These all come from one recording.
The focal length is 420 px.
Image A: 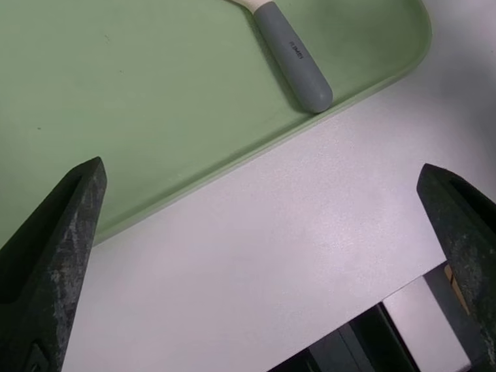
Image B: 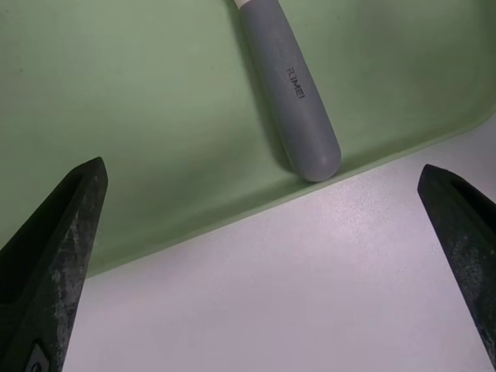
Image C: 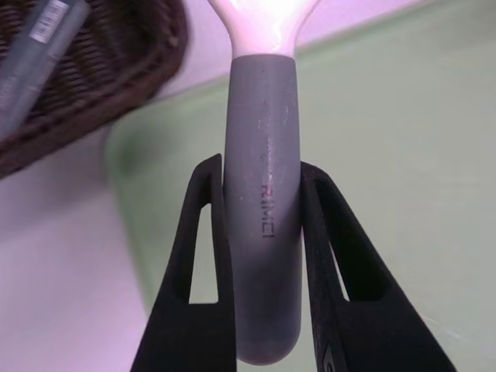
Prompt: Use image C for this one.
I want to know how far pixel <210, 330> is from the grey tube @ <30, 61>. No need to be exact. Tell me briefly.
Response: About 309 mm apart.

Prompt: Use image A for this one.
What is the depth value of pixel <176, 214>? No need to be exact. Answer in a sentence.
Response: The depth is 298 mm.

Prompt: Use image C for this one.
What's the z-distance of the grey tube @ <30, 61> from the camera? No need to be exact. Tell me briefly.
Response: Around 305 mm.

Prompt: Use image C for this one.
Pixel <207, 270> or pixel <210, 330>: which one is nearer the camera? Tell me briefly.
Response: Pixel <210, 330>, by the look of it.

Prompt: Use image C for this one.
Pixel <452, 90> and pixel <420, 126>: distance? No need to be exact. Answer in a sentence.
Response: My estimate is 34 mm.

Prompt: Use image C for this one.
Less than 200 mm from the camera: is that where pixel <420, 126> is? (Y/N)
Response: N

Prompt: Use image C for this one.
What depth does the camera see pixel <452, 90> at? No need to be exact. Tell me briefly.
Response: Maybe 306 mm.

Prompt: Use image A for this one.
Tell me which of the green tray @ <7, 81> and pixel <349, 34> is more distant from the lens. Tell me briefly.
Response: Looks like pixel <349, 34>.

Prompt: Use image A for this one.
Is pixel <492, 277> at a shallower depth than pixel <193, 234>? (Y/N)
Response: Y

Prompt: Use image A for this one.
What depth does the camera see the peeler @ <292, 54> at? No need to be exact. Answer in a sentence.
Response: I'd estimate 294 mm.

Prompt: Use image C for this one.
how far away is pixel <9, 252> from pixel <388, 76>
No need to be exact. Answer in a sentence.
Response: That's roughly 322 mm.

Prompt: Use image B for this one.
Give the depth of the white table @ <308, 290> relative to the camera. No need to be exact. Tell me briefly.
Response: Approximately 219 mm.

